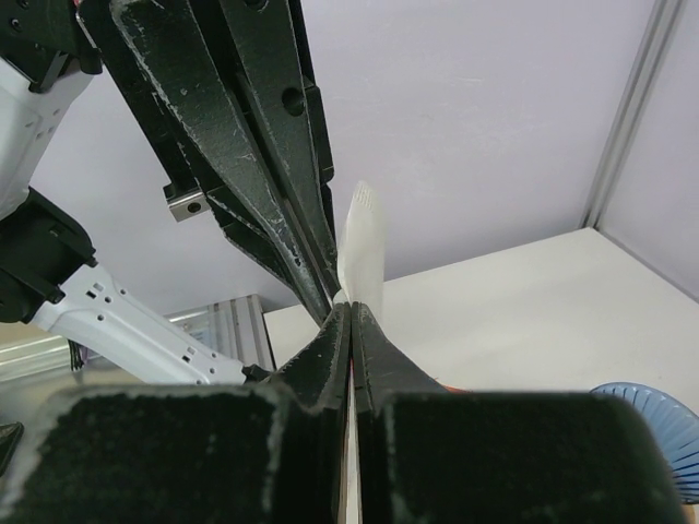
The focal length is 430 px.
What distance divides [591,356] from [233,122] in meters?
0.670

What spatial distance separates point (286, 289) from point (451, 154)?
0.382 m

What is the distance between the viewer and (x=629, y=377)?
609mm

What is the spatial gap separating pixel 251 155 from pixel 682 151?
839 millimetres

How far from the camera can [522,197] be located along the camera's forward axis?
84.3cm

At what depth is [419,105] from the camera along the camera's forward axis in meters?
0.666

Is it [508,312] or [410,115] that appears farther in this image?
[508,312]

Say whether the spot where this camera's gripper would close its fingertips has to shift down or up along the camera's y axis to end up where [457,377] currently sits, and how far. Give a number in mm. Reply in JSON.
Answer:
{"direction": "down", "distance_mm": 148}

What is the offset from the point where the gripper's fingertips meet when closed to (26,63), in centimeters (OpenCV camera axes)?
(-17.8, -12.7, 8.2)

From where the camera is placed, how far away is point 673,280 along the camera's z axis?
30.70 inches

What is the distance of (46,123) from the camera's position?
0.282m

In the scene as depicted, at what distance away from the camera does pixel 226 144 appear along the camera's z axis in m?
0.137

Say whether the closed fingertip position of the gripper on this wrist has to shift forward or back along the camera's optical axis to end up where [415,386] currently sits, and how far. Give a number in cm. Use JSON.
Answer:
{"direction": "back", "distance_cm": 7.2}

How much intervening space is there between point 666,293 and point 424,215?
444mm

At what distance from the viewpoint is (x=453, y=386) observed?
614 mm

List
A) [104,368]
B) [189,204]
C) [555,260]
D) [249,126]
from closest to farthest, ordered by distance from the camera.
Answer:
[249,126] → [189,204] → [104,368] → [555,260]

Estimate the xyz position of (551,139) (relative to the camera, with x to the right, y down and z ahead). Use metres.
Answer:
(0.362, -0.231, 0.781)

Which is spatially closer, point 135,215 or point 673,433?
point 673,433

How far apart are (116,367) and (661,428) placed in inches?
27.89

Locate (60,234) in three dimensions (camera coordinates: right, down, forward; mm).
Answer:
(-265, -27, 382)

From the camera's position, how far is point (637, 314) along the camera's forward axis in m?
0.703

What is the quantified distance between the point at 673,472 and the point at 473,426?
39.5 centimetres

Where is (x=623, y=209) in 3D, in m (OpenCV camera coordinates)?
(0.543, -0.112, 0.854)

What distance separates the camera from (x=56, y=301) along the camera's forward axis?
1.197 feet

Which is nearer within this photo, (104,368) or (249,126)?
(249,126)

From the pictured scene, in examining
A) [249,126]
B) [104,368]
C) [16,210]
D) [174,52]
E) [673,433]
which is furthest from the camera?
[104,368]

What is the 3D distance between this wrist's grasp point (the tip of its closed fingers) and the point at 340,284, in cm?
1.1
